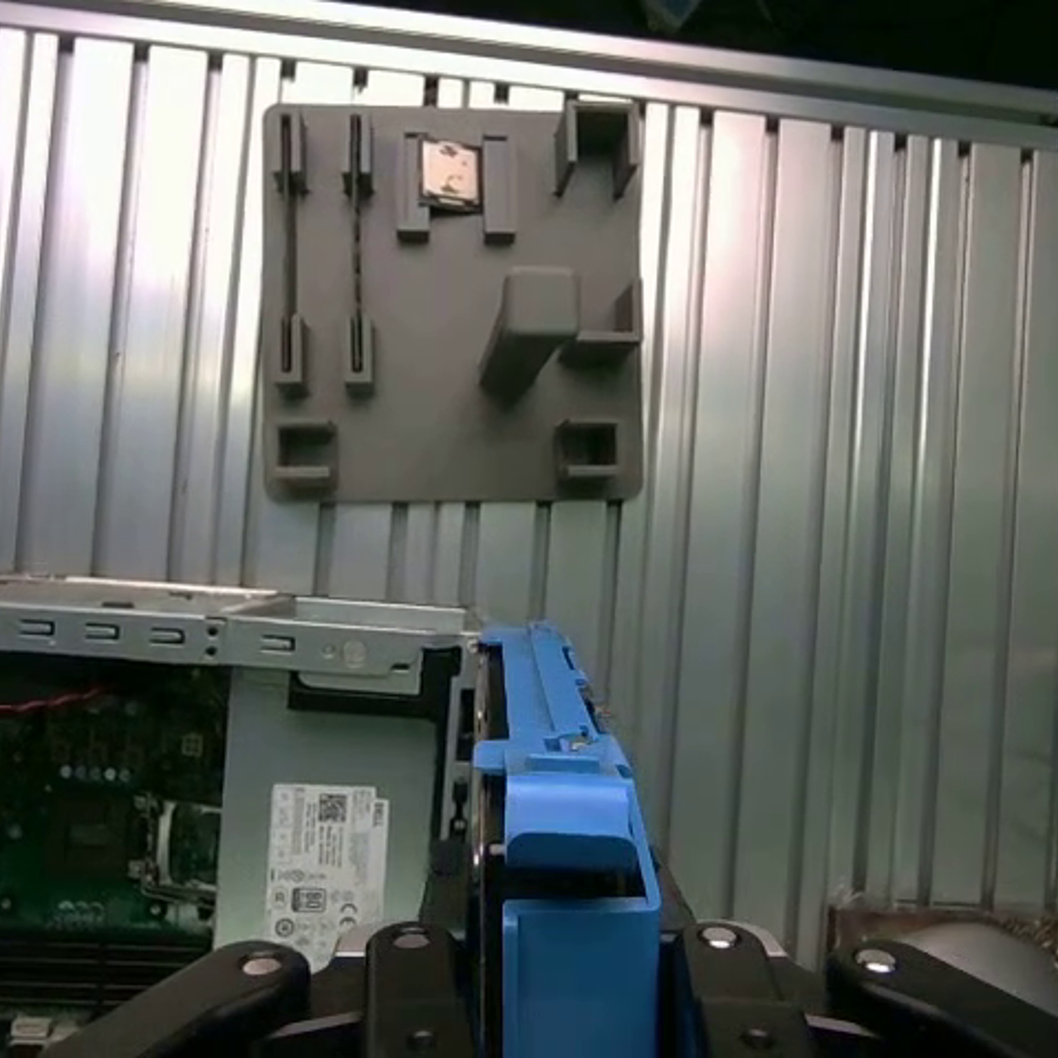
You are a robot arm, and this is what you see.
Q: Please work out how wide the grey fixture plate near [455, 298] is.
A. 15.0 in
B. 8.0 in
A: B
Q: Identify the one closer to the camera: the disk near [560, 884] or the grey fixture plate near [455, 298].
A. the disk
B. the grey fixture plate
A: A
